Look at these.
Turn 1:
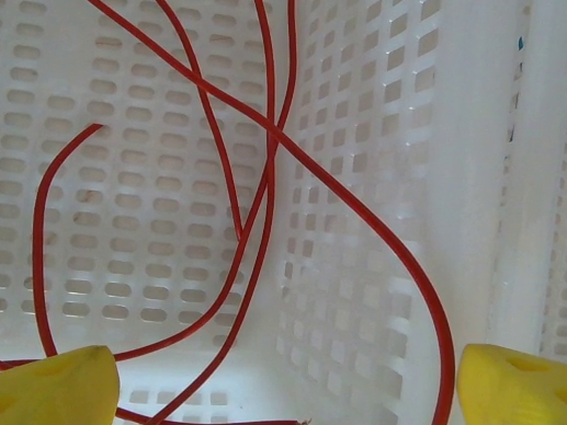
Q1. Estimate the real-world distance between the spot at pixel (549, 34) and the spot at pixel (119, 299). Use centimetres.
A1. approx. 17.6 cm

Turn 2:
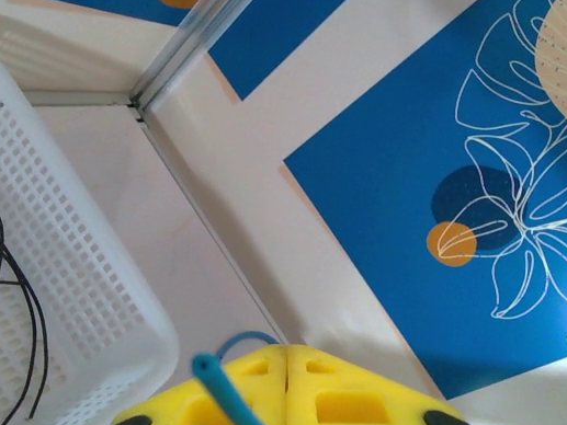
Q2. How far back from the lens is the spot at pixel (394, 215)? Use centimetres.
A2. approx. 59.1 cm

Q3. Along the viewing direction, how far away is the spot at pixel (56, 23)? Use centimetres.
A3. approx. 48.7 cm

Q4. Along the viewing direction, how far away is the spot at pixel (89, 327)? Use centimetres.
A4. approx. 38.4 cm

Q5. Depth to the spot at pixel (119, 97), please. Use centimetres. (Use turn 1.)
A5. approx. 18.2 cm

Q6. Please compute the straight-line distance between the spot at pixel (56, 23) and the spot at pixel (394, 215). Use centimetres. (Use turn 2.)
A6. approx. 47.9 cm

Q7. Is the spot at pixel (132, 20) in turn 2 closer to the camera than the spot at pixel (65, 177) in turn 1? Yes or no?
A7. no

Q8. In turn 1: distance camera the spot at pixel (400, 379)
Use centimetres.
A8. approx. 11.2 cm

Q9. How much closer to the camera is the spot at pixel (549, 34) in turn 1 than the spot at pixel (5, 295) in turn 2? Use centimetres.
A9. 27.2 cm

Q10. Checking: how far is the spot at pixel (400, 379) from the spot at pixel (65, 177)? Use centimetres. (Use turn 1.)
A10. approx. 15.0 cm

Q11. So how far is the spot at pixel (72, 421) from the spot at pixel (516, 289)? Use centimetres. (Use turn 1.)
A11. approx. 10.1 cm

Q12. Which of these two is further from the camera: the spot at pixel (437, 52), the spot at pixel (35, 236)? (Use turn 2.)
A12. the spot at pixel (437, 52)

